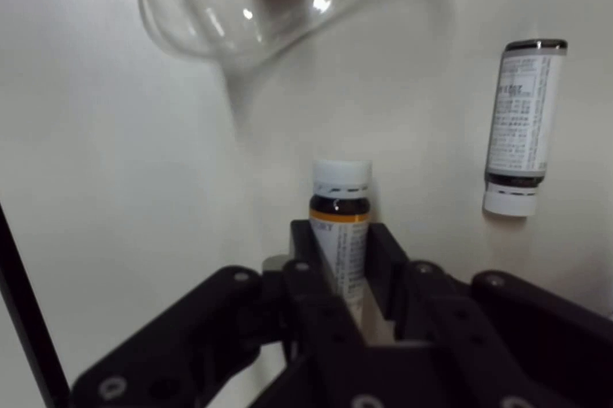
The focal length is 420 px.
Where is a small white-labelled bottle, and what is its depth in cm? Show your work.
Pixel: (531, 56)
Edges: (506, 215), (537, 39)
Size in the image = sqrt((537 - 506)^2 + (215 - 39)^2) = 179 px
True size ≈ 7.8 cm
Distance = focal length * true size / size in the image = 420 * 7.8 / 179 = 18.3 cm
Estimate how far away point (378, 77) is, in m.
0.206
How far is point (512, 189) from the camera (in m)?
0.195
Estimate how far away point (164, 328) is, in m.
0.098
